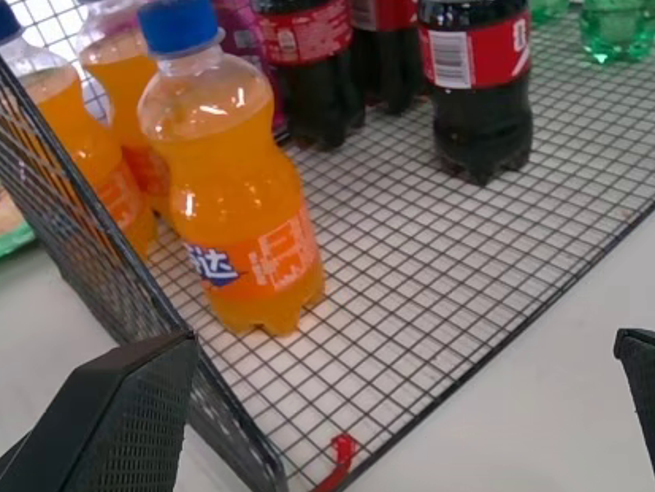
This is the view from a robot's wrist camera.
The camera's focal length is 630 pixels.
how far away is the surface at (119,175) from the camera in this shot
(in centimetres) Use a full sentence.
The z-distance from the camera to the surface at (119,175) is 35.3 cm.
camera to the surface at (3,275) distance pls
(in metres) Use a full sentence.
In camera coordinates, the surface at (3,275) has a depth of 0.411 m.
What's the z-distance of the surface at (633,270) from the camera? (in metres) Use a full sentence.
Looking through the camera, the surface at (633,270) is about 0.295 m away.
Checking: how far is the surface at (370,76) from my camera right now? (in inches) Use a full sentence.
The camera is separated from the surface at (370,76) by 17.5 in.
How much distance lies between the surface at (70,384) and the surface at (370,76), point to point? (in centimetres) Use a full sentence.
The distance of the surface at (70,384) from the surface at (370,76) is about 39.6 cm.
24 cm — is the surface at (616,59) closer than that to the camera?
No
